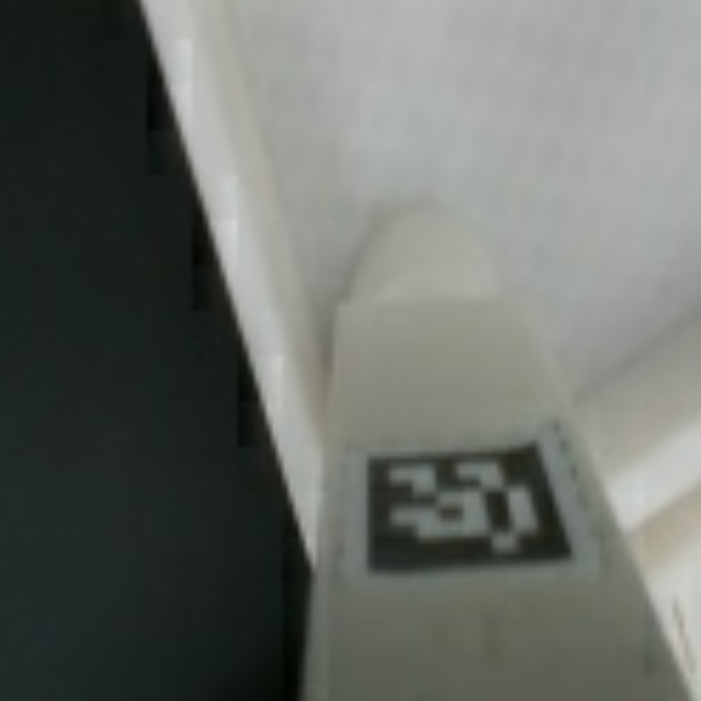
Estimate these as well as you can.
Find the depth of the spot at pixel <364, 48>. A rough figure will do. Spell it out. One hundred seventy-one millimetres
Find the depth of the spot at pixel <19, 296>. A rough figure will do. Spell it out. One hundred eighty-five millimetres
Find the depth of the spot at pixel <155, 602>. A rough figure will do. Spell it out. One hundred ninety-six millimetres
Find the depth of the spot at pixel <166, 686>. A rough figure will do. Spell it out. Two hundred millimetres
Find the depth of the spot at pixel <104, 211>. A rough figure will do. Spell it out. One hundred eighty-one millimetres
